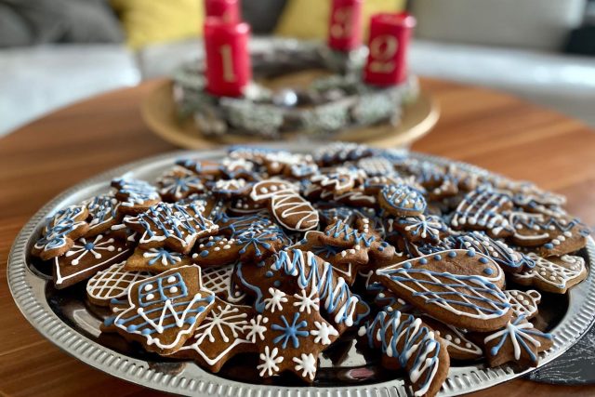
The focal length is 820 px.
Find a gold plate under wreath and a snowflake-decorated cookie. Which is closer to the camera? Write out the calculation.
Gold plate under wreath: at (370, 136), depth ≈ 85.2 cm
Snowflake-decorated cookie: at (292, 335), depth ≈ 49.0 cm
Comparison: 49.0 < 85.2
Closer to the camera: snowflake-decorated cookie
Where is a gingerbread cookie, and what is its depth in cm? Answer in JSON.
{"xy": [453, 288], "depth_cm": 50.8}
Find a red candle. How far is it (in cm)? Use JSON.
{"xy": [227, 57], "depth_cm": 86.5}
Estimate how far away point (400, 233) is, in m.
0.555
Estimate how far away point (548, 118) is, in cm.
94.3
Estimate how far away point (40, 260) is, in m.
0.555
